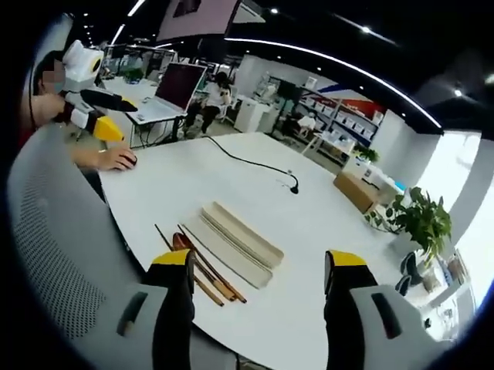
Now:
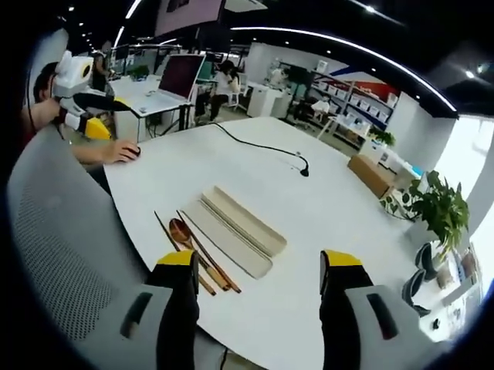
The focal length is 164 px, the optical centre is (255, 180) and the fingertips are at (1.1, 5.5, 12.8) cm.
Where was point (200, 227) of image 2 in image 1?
[202, 242]
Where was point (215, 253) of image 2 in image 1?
[218, 266]
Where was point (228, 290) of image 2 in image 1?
[234, 300]
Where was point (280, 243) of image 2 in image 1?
[277, 256]
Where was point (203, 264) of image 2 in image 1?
[209, 277]
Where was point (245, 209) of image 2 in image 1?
[243, 224]
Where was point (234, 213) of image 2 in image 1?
[233, 228]
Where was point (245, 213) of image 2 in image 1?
[243, 228]
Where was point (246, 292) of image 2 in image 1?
[251, 302]
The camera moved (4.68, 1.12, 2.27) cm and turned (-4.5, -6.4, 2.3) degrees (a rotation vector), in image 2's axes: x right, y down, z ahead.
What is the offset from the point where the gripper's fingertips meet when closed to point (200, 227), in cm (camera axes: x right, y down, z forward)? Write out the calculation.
Match in image 1: (202, 242)
Lens distortion: small
With the camera's turn undone = (202, 242) rotated by (4.5, 6.4, -2.3) degrees = (225, 228)
Disparity in x = 225 − 200 = 25 px
Pixels from centre = 225 − 255 = -30 px
Depth = (focal length × move right − pixels from centre × move ahead) / disparity = (164 × 4.68 − (-30) × 2.27) / 25 = (767.52 − (-68.1)) / 25 = 835.62 / 25 = 33.4 cm
Right of the camera ≈ -12.0 cm
Down from the camera ≈ 10.3 cm
Offset = (right, down, depth) − fingertips = (-12.0, 10.3, 33.4) − (1.1, 5.5, 12.8) = (-13.1, 4.8, 20.6) cm
Between the fingers? no
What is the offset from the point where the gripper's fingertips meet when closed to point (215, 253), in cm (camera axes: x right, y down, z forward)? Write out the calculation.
Match in image 1: (218, 266)
Lens distortion: significant, but it mostly cancels in the depth
With the camera's turn undone = (218, 266) rotated by (4.5, 6.4, -2.3) degrees = (241, 250)
Disparity in x = 241 − 215 = 26 px
Pixels from centre = 241 − 255 = -14 px
Depth = (focal length × move right − pixels from centre × move ahead) / disparity = (164 × 4.68 − (-14) × 2.27) / 26 = (767.52 − (-31.78)) / 26 = 799.3 / 26 = 30.7 cm
Right of the camera ≈ -8.3 cm
Down from the camera ≈ 15.1 cm
Offset = (right, down, depth) − fingertips = (-8.3, 15.1, 30.7) − (1.1, 5.5, 12.8) = (-9.4, 9.6, 17.9) cm
Between the fingers? no
